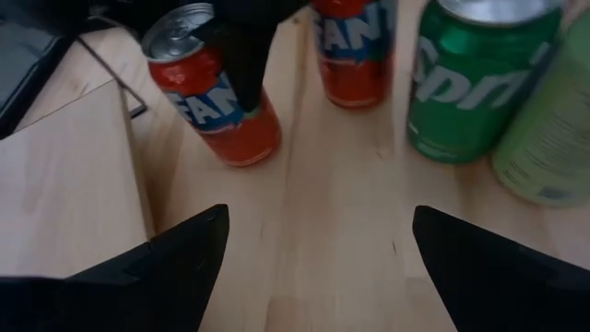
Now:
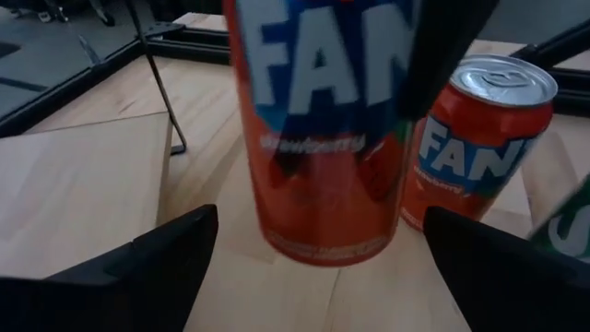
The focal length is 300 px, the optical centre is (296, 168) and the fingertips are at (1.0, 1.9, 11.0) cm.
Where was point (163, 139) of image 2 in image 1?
[118, 108]
